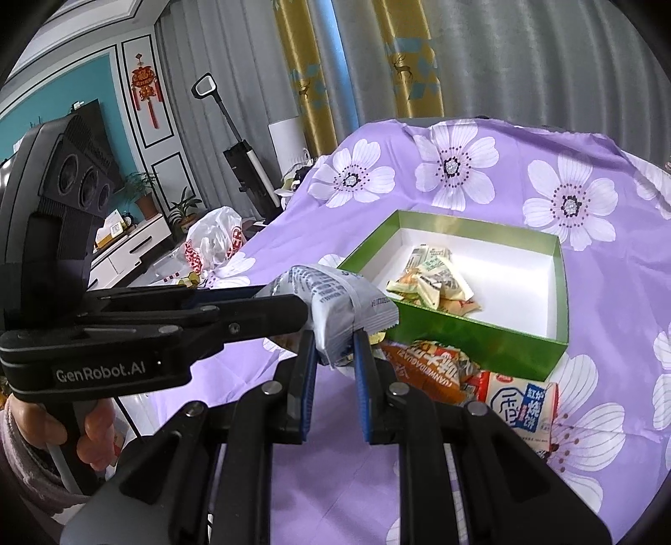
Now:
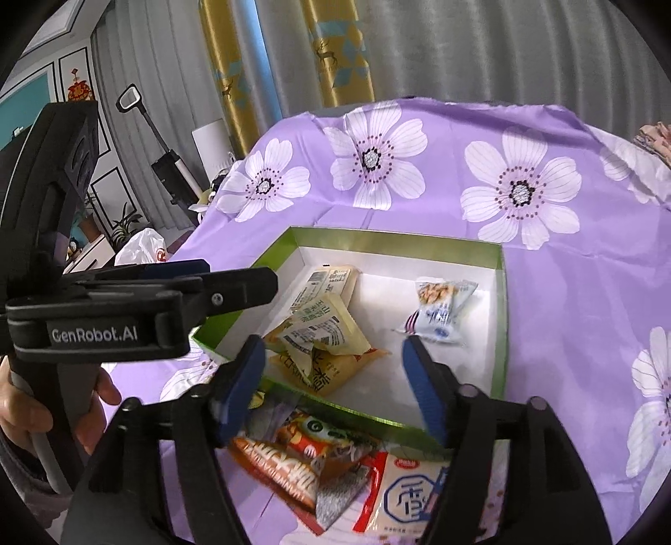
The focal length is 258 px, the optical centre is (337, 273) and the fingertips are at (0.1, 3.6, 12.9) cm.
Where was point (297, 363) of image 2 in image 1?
[428, 297]
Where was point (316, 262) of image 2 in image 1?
[414, 242]
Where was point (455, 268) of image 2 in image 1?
[524, 253]
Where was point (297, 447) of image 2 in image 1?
[435, 354]
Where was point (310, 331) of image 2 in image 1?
[438, 276]
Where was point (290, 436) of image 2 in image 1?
[426, 349]
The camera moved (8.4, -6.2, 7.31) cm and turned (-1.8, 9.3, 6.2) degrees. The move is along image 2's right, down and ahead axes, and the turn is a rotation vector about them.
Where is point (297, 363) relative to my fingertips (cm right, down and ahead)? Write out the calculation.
In image 1: (428, 297)
Lens distortion: too large to triangulate
Estimated depth: about 19.5 cm
Right of the camera: about -3.2 cm
Down from the camera: about 7.1 cm
Offset = (right, down, depth) - fingertips = (-3.2, 7.1, 19.5) - (0.1, 3.6, 12.9) = (-3.3, 3.5, 6.6) cm
Between the fingers? no
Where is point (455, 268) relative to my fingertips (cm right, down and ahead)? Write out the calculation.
In image 1: (524, 253)
Lens distortion: too large to triangulate
Estimated depth: about 27.5 cm
Right of the camera: about 13.7 cm
Down from the camera: about -0.6 cm
Offset = (right, down, depth) - fingertips = (13.7, -0.6, 27.5) - (0.1, 3.6, 12.9) = (13.6, -4.2, 14.6) cm
Between the fingers? no
